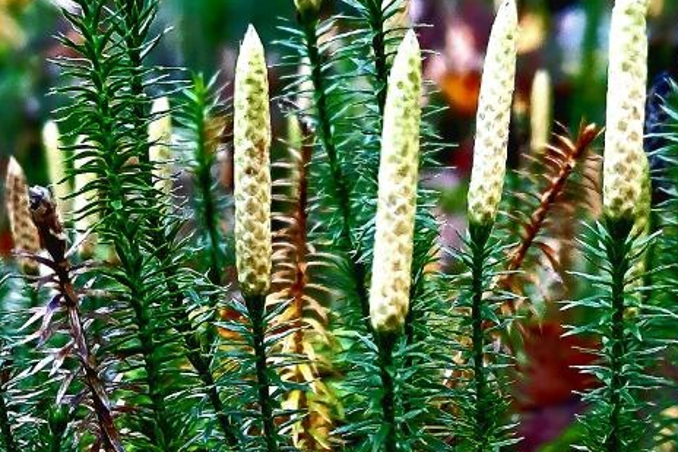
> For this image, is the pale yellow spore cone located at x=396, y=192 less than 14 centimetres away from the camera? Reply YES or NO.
NO
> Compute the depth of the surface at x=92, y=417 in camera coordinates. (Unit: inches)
8.1 inches
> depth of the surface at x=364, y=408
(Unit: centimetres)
20.4 centimetres
